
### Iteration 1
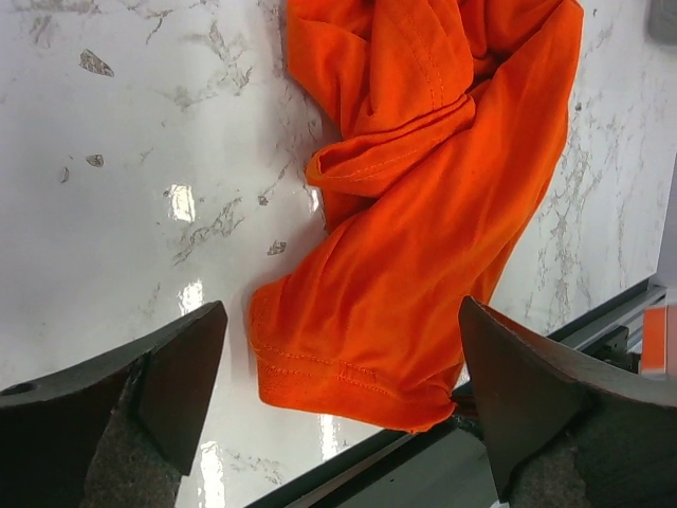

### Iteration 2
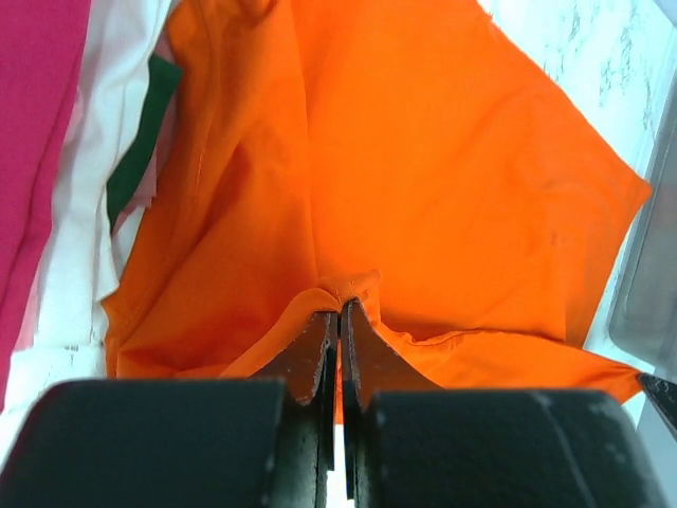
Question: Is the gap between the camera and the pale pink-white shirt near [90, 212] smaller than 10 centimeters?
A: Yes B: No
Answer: B

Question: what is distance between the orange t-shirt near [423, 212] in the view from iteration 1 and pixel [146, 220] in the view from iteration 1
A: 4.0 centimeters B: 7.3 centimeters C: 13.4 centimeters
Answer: C

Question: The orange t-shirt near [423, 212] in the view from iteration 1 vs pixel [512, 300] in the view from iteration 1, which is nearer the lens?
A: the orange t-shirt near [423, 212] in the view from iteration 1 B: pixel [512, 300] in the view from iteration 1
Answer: A

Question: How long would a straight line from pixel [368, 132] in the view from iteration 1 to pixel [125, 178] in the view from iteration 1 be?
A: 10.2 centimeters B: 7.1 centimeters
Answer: A

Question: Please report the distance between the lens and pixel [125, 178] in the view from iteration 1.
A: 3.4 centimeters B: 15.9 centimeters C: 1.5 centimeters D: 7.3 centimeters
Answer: B

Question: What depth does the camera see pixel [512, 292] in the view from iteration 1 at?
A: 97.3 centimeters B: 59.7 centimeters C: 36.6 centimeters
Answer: C

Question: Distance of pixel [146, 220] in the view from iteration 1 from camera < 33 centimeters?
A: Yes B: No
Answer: A

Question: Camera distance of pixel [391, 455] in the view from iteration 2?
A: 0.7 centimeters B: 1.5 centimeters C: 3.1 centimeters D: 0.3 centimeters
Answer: C

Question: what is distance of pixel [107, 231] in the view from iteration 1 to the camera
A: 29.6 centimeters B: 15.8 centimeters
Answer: B

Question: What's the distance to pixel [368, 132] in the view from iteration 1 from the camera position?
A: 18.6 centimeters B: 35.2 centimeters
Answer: A

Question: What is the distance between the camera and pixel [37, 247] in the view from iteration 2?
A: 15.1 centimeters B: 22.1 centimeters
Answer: A

